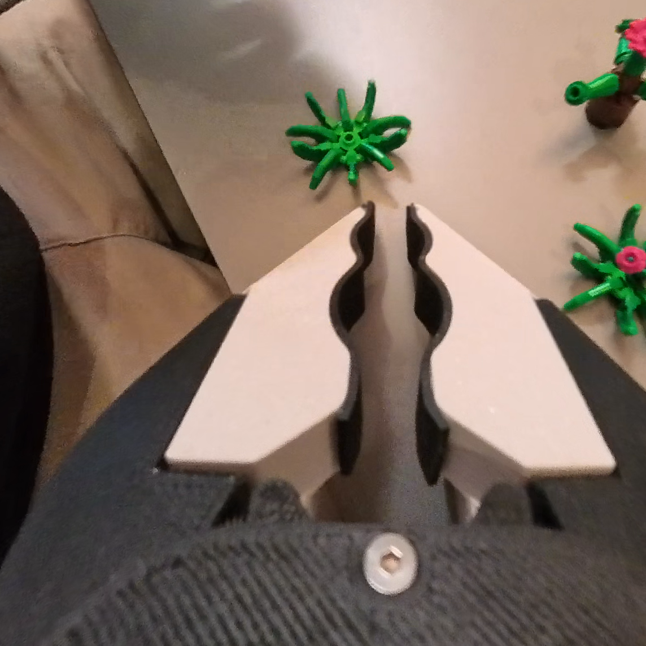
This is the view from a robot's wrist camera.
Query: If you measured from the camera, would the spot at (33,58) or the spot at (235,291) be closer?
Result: The spot at (235,291).
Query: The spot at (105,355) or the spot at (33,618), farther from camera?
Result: The spot at (105,355).
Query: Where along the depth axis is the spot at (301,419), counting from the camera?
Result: Around 7.4 cm.
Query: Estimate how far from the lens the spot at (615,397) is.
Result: Around 7.0 cm.
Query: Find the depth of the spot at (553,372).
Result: Around 7.5 cm.
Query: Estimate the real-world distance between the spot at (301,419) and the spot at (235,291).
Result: Around 9.4 cm.
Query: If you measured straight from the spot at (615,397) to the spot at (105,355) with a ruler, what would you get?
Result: Around 19.9 cm.
